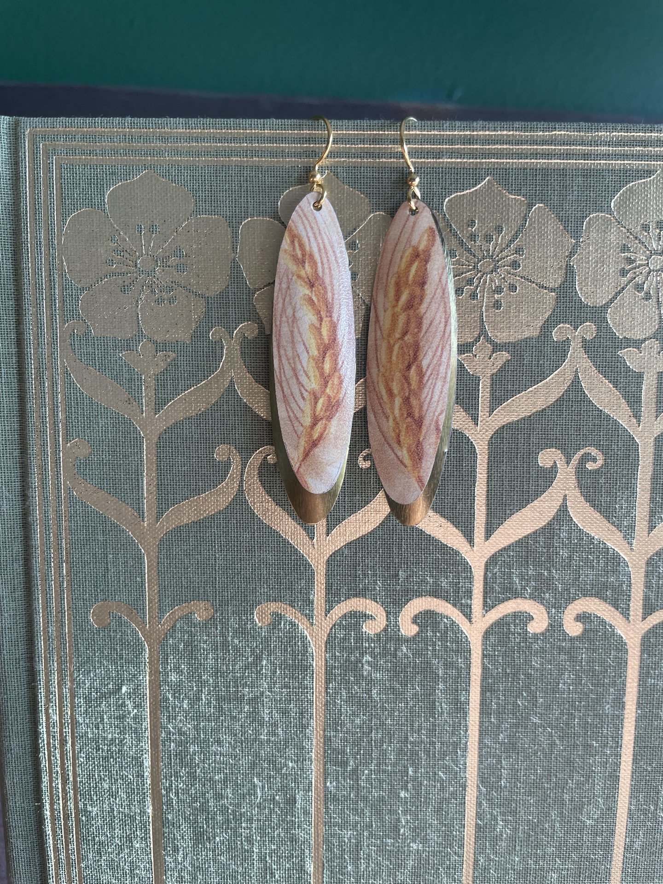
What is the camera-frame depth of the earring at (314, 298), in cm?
13.9
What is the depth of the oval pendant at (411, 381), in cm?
13.8
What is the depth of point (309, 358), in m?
0.136
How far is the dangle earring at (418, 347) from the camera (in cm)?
13.9
